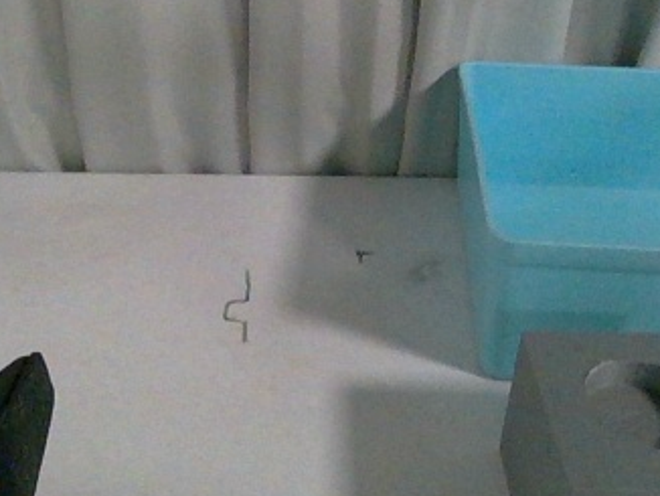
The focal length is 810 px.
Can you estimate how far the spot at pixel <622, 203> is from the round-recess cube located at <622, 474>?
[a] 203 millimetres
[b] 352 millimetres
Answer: b
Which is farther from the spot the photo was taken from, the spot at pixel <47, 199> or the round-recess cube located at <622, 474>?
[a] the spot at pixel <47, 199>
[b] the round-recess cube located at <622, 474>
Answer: a
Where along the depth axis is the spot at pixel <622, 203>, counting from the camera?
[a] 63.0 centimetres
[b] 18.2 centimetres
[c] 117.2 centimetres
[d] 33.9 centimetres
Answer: a
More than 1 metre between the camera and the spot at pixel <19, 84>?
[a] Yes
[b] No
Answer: b
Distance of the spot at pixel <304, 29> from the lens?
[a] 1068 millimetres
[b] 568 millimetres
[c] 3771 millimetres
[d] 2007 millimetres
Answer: b
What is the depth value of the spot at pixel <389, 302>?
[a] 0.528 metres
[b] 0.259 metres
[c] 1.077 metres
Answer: a
